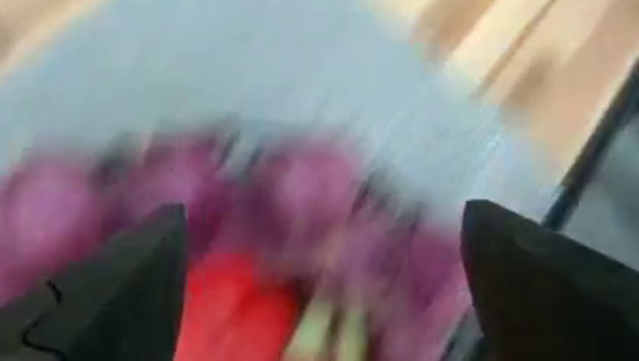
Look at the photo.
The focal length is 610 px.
Seen from the camera, the surface at (x=337, y=288) lies at a depth of 28 centimeters.
Of the pair the surface at (x=406, y=292) and the surface at (x=412, y=205), the one farther out is the surface at (x=412, y=205).
The photo places the surface at (x=414, y=27) at a depth of 49 centimeters.
